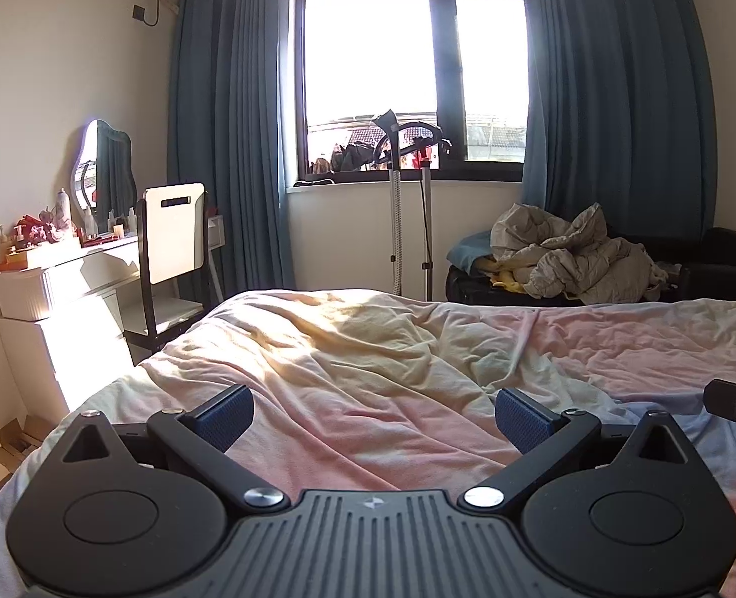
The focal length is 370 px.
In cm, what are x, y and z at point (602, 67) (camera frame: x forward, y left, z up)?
(129.0, -112.7, 112.1)

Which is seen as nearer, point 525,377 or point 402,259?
point 525,377

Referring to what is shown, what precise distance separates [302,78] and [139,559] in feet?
7.049

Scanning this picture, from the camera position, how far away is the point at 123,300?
121.0 cm

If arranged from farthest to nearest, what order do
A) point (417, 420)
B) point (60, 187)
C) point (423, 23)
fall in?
point (423, 23), point (60, 187), point (417, 420)

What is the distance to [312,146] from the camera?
1.941m

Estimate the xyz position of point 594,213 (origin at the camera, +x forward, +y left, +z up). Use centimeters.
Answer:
(119.0, -84.2, 32.1)

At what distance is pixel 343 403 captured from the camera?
40.0cm

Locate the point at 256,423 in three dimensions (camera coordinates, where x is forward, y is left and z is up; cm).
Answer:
(34.5, 11.1, -12.3)

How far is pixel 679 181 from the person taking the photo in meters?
1.384

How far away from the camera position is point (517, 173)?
1676 millimetres

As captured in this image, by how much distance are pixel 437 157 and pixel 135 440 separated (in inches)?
74.64

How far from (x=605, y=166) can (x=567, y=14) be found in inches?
31.34

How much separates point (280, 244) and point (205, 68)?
1081 millimetres

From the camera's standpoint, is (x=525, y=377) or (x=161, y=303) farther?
(x=161, y=303)

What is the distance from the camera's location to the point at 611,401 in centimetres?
37.2

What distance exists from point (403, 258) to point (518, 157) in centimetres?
80.9

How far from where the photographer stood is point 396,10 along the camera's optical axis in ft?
5.191

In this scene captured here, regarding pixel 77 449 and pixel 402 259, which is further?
pixel 402 259

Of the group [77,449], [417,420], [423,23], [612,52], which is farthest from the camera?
[423,23]

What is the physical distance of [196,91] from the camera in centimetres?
162.5

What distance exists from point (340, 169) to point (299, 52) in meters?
0.729

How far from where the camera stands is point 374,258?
5.968 ft
